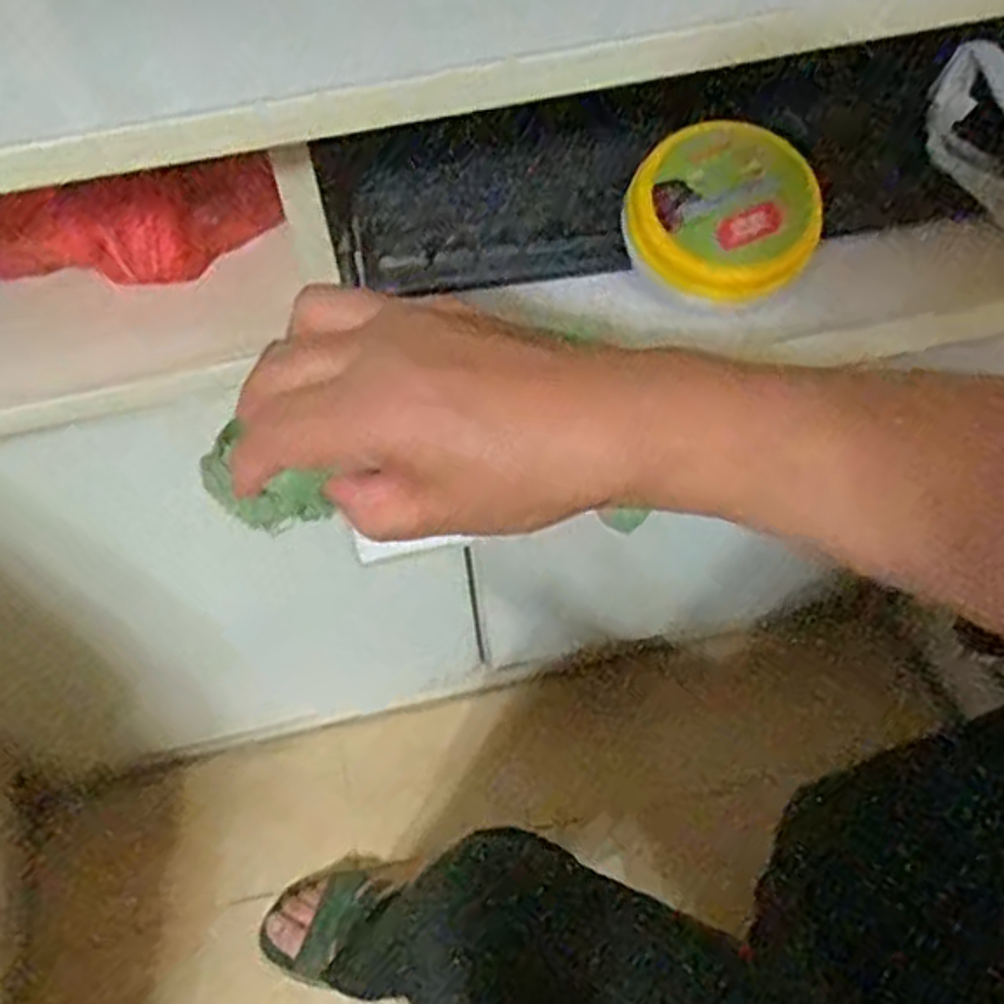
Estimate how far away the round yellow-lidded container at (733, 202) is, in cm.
47.7
